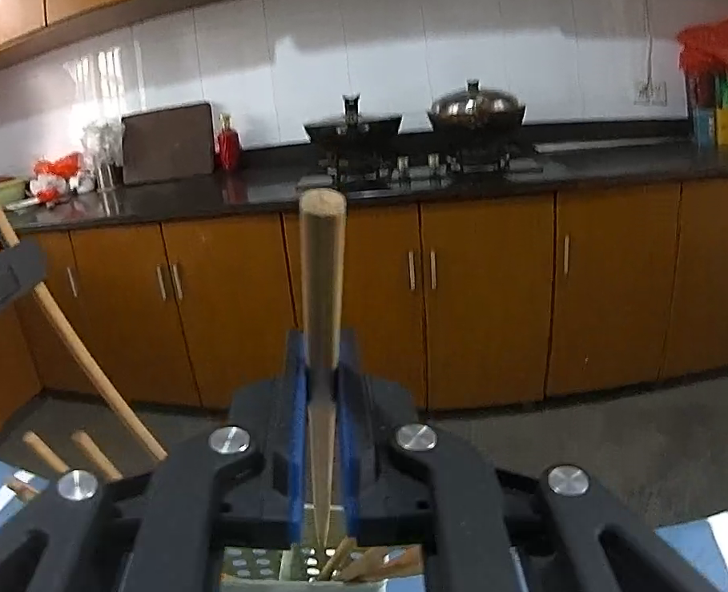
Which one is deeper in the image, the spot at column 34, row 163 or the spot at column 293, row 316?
spot at column 34, row 163
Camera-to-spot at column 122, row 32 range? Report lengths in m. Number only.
1.70
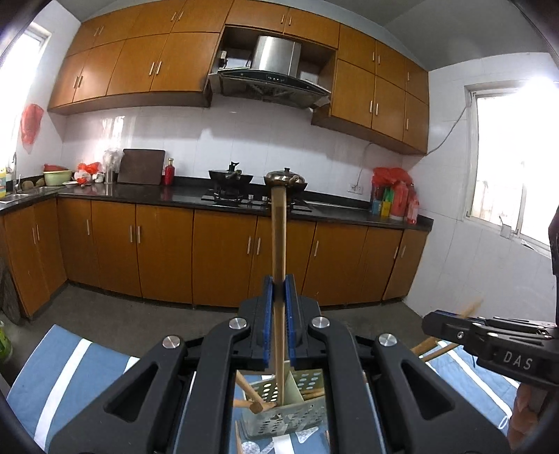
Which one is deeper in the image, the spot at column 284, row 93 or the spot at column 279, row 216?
spot at column 284, row 93
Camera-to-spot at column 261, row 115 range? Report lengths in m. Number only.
1.65
